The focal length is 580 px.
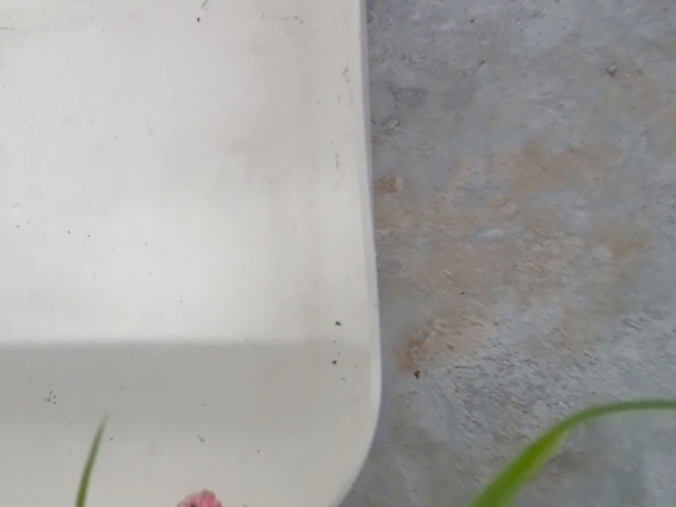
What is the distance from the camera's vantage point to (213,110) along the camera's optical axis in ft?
0.833

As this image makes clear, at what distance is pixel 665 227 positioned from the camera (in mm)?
229

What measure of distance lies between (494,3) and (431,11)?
2.3 centimetres

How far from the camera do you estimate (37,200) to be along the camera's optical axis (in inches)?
10.25

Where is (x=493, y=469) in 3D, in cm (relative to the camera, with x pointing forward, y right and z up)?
(22.2, 5.4, -7.4)

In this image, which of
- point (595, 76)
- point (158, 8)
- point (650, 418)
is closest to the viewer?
point (650, 418)

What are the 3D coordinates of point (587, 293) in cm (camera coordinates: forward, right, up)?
(22.8, 8.4, -1.4)

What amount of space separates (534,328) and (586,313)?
17 millimetres

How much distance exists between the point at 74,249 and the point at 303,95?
0.402 feet

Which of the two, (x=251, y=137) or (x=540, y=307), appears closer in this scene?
(x=540, y=307)

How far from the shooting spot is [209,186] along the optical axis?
0.249 metres

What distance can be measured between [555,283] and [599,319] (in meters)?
0.018

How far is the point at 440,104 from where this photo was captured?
0.245 metres

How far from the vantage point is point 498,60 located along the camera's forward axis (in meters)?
0.246

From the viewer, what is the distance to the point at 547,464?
0.724 ft

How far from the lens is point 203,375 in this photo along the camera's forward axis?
23.6cm

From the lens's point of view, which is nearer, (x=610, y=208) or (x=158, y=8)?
(x=610, y=208)

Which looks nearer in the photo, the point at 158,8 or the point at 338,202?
the point at 338,202

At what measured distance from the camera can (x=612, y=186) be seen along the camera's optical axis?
0.764 ft

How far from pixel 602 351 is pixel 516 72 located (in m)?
0.101

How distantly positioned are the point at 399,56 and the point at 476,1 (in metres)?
0.033

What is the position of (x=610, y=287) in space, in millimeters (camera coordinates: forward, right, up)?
(228, 91, -12)

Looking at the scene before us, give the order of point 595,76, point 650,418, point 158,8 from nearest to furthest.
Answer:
point 650,418
point 595,76
point 158,8
